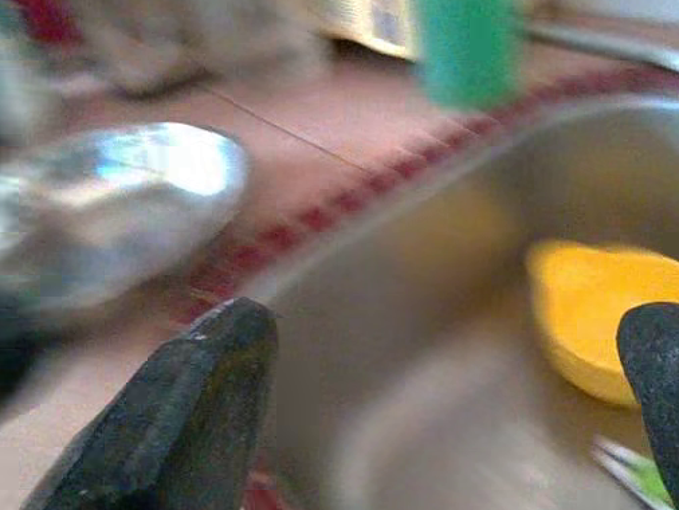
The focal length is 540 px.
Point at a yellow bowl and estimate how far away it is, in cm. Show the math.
Pixel: (585, 286)
Edge pixels: (549, 358), (666, 258)
Apparent size = √((666 − 549)² + (358 − 258)²) = 154 px
Real size ≈ 10.1 cm
Depth = focal length × real size / apparent size = 540 × 10.1 / 154 = 35.4 cm
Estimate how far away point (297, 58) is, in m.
0.388
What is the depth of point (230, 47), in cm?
39.5
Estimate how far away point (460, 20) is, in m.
0.295
